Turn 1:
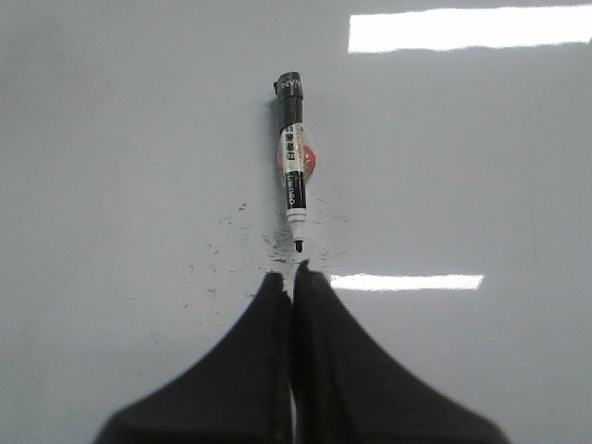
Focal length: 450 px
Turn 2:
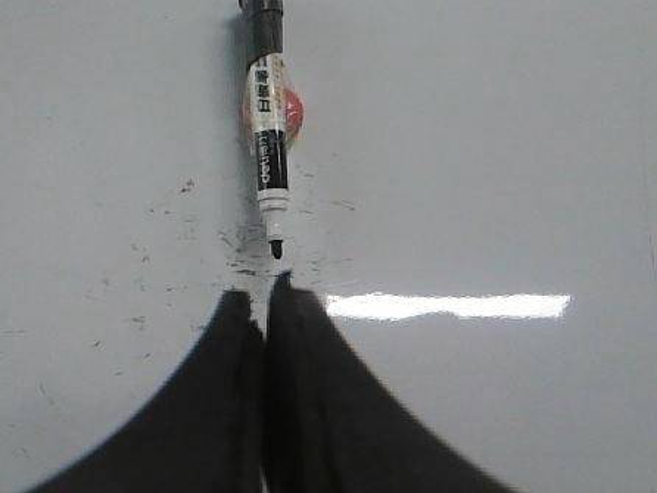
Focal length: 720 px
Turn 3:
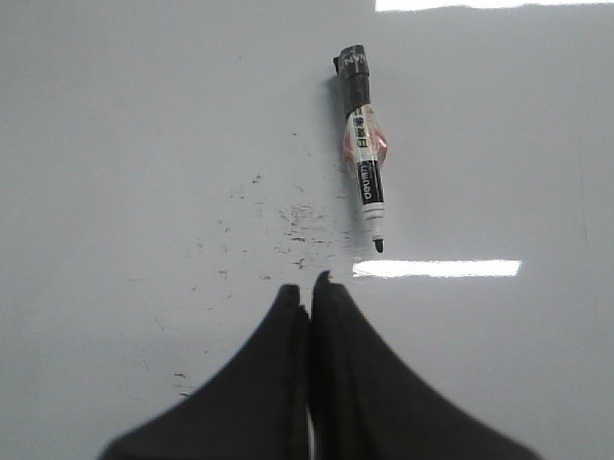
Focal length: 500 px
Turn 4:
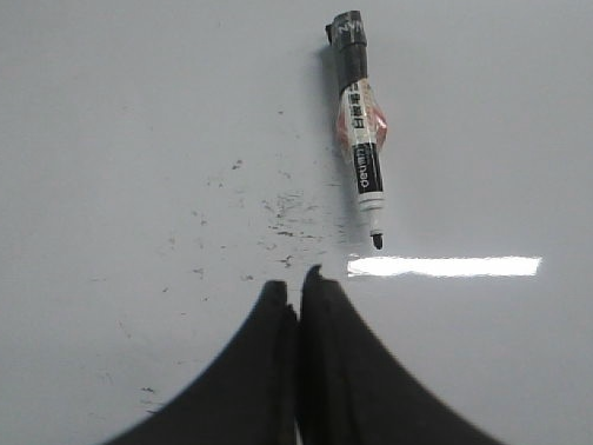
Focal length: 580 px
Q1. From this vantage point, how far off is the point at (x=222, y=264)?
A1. 33.7 centimeters

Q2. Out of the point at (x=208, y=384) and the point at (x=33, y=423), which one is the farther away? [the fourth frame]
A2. the point at (x=33, y=423)

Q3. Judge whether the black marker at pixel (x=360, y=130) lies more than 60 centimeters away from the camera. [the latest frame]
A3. no

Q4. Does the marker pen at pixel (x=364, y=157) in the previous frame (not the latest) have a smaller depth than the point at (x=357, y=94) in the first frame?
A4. yes

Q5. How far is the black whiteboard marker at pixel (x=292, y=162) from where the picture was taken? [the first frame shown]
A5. 33.1 centimeters

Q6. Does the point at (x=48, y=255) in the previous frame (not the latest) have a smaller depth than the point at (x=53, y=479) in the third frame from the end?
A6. no

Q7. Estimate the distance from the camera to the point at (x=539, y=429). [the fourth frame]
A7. 32.1 centimeters

